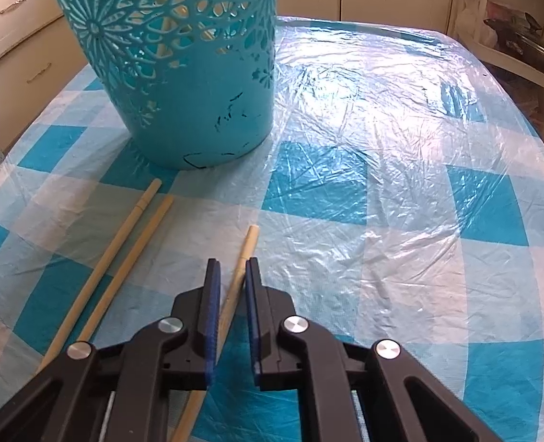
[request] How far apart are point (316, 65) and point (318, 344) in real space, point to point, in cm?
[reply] It comes to 23.7 centimeters.
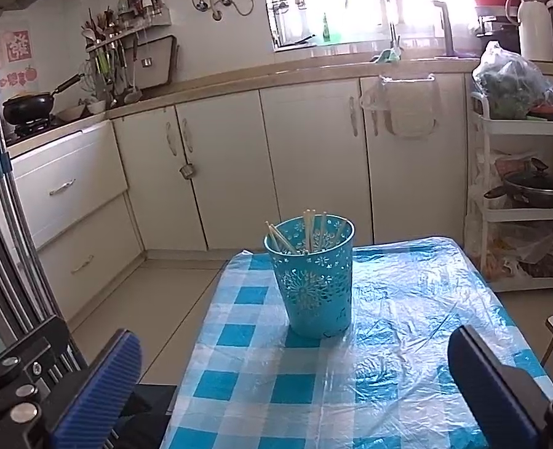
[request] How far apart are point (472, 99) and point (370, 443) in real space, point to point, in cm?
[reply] It comes to 106.8 centimeters.
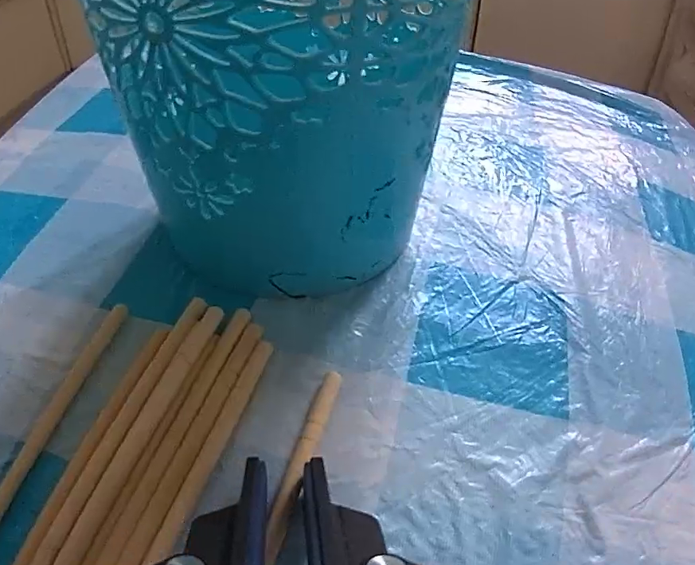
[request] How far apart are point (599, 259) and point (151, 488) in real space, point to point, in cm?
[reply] It comes to 19.2 centimeters.
